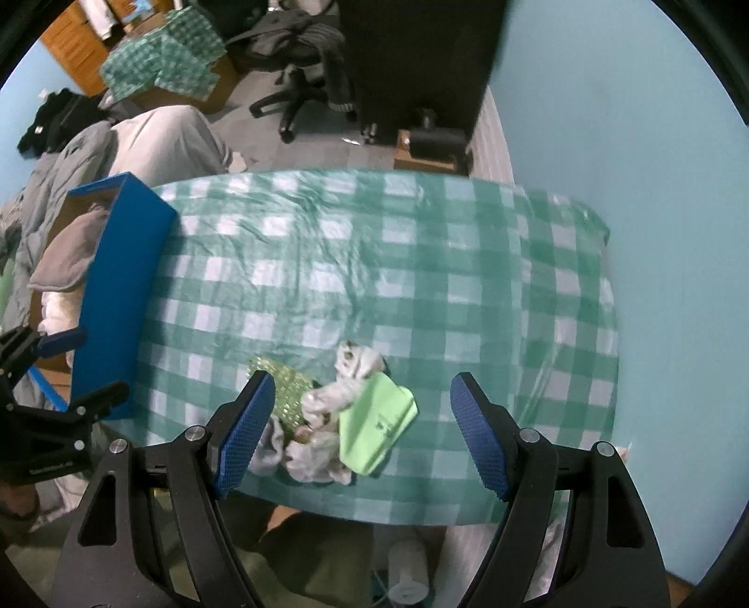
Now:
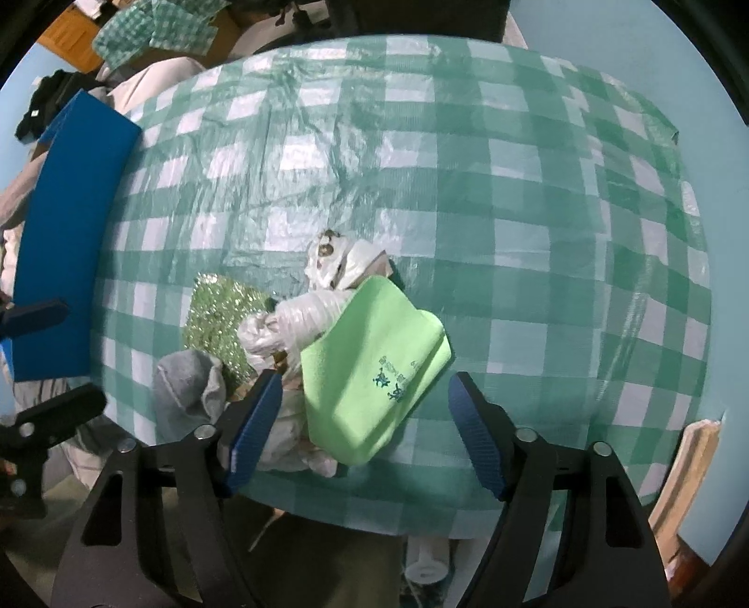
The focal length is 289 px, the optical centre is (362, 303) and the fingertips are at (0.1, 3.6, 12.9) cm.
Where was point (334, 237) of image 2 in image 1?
[352, 346]
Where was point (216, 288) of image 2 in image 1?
[269, 368]
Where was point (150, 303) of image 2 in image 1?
[206, 371]
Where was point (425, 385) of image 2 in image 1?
[403, 428]
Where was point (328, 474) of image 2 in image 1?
[345, 483]
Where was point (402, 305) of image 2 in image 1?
[391, 386]
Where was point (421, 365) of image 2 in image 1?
[400, 417]
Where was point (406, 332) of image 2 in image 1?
[393, 400]
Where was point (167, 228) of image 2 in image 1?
[219, 316]
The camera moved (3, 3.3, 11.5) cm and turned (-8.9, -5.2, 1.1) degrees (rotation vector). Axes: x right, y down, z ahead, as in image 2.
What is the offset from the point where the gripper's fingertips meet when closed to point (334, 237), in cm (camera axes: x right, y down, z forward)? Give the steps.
Same point in image 1: (352, 346)
Lens distortion: small
Without the rotation = (352, 346) rotated by (8.9, 5.2, -1.1) degrees = (379, 301)
Disparity in y = 301 − 237 = 64 px
Pixels from centre = 301 − 303 = -2 px
Depth = (focal length × move down − pixels from centre × move ahead) ÷ disparity = (289 × 3.3 − (-2) × 11.5) ÷ 64 = (953.7 − (-23)) ÷ 64 = 976.7 ÷ 64 = 15.3 cm
Right of the camera = (x − centre x) × depth ÷ focal length = (334 − 362) × 15.3 ÷ 289 = -1.5 cm
Down from the camera = (y − centre y) × depth ÷ focal length = (237 − 303) × 15.3 ÷ 289 = -3.5 cm
Offset = (right, down, depth) − fingertips = (-1.5, -3.5, 15.3) − (0.1, 3.6, 12.9) = (-1.6, -7.1, 2.4) cm
If I closed now, would that point be between the fingertips? no
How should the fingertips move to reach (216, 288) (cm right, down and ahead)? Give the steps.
Same point in image 1: (269, 368)
Lens distortion: too large to triangulate
Estimated depth ≈ 17.3 cm
Right of the camera ≈ -9.7 cm
Down from the camera ≈ -1.0 cm
Offset = (right, down, depth) − fingertips = (-9.7, -1.0, 17.3) − (0.1, 3.6, 12.9) = (-9.8, -4.6, 4.4) cm
If I closed now, would that point be between the fingertips? no
